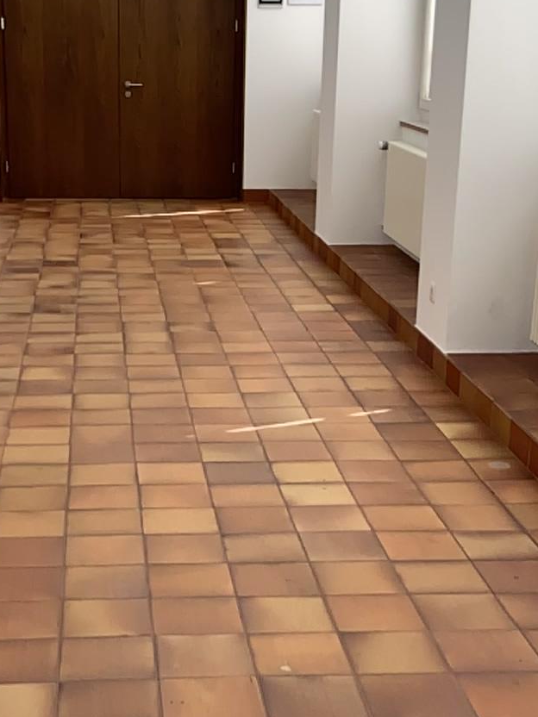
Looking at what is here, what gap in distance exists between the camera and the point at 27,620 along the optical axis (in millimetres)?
3659

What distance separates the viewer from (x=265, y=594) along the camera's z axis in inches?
153

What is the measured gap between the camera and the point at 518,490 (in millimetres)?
4788

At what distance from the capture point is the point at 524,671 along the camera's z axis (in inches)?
137
